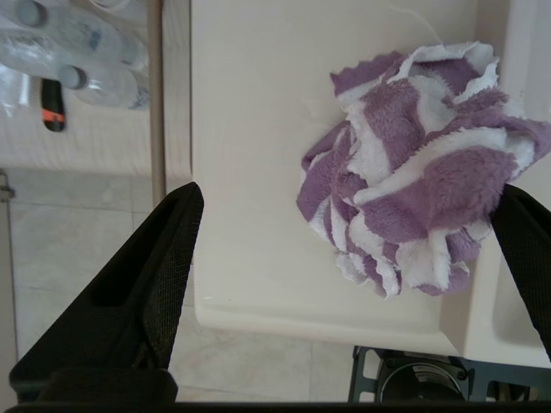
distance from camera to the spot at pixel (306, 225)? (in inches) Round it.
12 in

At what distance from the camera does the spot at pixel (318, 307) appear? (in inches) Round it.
12 in

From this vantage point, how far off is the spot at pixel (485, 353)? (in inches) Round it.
9 in

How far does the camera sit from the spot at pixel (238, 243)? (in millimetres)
324 mm

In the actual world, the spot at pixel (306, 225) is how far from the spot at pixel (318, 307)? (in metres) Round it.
0.07 m

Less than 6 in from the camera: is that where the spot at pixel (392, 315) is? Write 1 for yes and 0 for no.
0

